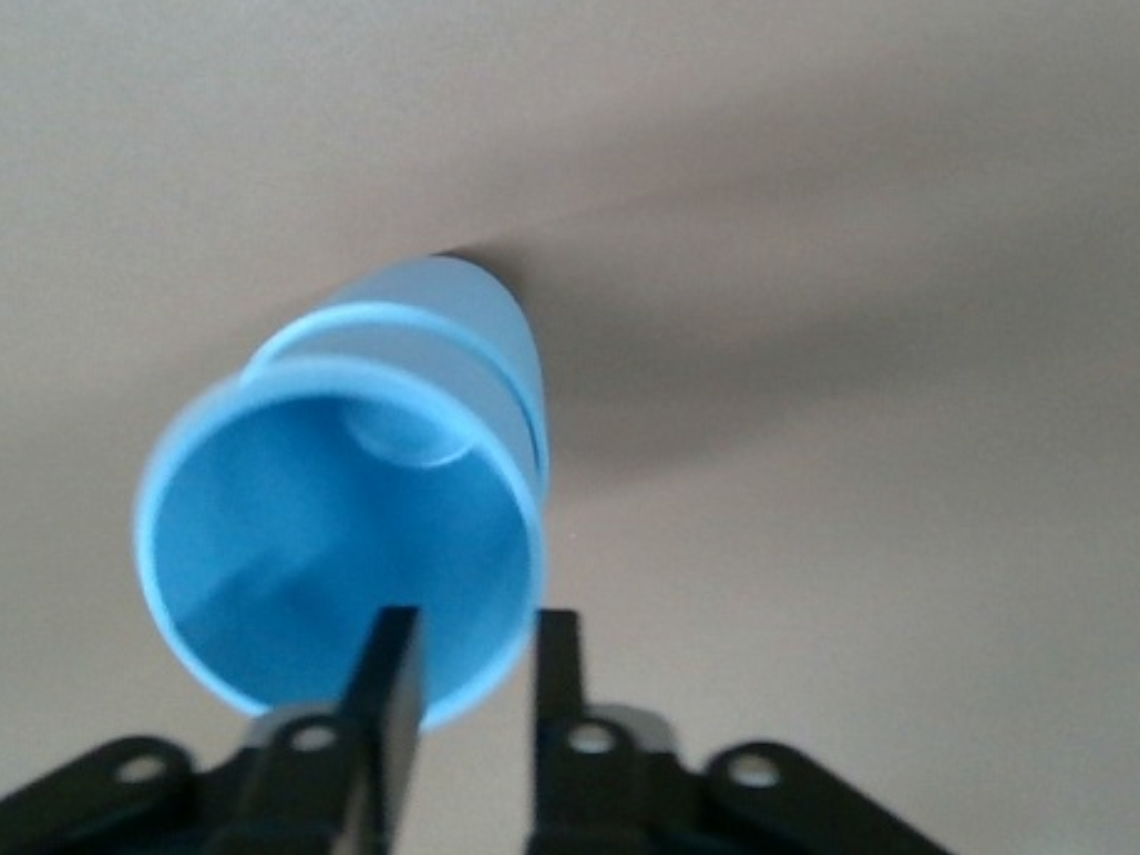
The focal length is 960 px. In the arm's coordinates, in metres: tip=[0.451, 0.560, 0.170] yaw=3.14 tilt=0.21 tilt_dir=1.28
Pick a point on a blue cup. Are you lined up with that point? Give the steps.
Blue cup: pixel (361, 475)
Spot straight below the gripper: (507, 532)
Error right in the image ≈ -0.052 m
Error up in the image ≈ -0.028 m, ignoring height (the point only appears above the landing spot because of the viewpoint)
Image right, in the arm's axes = (cos(yaw), sin(yaw)) = (cos(3.14), sin(3.14)) = (-1.000, 0.002)
Image up, in the arm's axes = (-sin(yaw), cos(yaw)) = (-0.002, -1.000)
Move = error right × image right + error up × image up = -0.052 × (-1.000, 0.002) + (-0.028) × (-0.002, -1.000) = (0.052, 0.028) m
New position = tip + move = (0.451, 0.560) + (0.052, 0.028) = (0.503, 0.588) m
Length of the move = √(0.052² + 0.028²) = 0.059 m
Lined up (within 0.02 m)? 0.059 ≥ 0.02, so no
